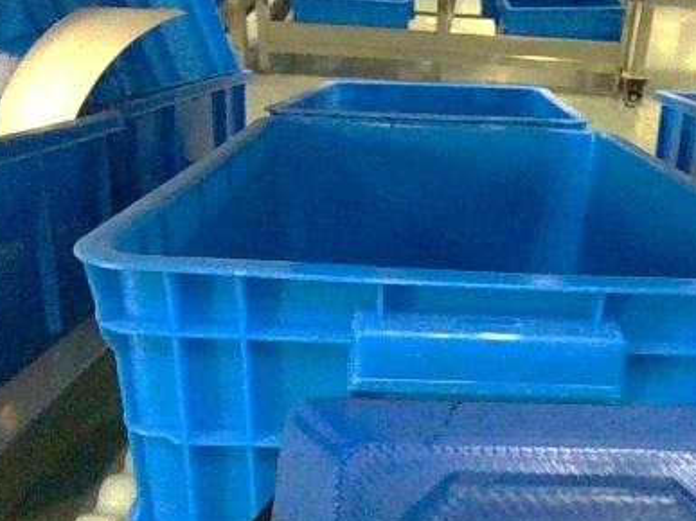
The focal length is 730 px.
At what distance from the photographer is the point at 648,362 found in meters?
0.276

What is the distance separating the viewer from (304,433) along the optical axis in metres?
0.068

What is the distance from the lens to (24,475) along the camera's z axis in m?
0.427

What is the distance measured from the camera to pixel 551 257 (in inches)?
26.70

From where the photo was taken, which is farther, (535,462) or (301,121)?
(301,121)

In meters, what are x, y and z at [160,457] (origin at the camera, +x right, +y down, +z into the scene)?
(-0.078, 0.083, 0.309)

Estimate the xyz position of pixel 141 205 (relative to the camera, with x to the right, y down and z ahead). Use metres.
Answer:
(-0.096, -0.025, 0.358)

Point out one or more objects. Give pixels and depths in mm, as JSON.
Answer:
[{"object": "open blue crate", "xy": [472, 335], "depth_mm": 261}]

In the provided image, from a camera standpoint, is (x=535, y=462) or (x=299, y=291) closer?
(x=535, y=462)

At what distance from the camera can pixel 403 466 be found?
0.065 metres

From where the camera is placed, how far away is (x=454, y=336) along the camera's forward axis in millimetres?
261

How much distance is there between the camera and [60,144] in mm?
578

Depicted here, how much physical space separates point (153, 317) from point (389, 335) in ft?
0.297

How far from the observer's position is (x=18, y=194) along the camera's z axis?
53.4cm

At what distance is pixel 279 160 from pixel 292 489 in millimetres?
623

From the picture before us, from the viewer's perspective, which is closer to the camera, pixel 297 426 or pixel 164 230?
pixel 297 426

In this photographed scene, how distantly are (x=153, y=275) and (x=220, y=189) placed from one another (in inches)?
7.69
